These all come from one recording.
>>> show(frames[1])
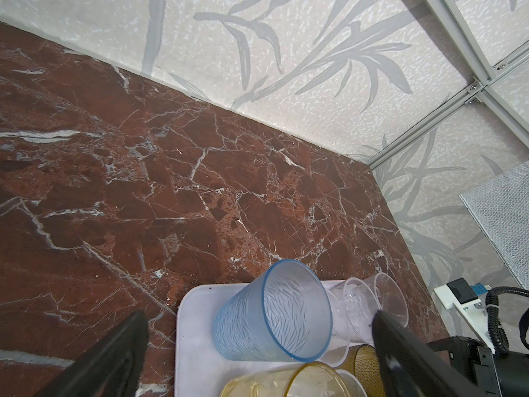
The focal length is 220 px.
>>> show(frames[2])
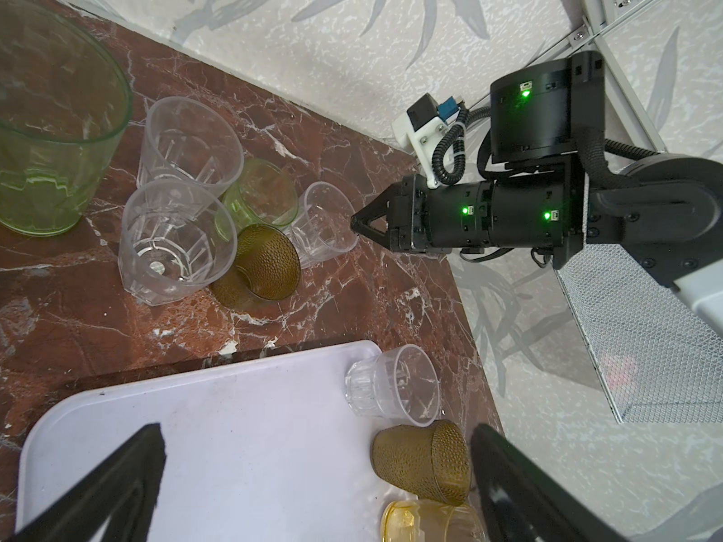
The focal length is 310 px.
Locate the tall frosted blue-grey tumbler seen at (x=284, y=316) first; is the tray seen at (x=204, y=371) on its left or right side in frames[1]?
Left.

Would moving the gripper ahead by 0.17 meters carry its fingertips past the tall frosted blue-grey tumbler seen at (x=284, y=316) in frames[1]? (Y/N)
Y.

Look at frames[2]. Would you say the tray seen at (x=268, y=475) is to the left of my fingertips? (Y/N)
Y.

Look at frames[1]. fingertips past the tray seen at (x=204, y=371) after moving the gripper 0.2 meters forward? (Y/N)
Y.

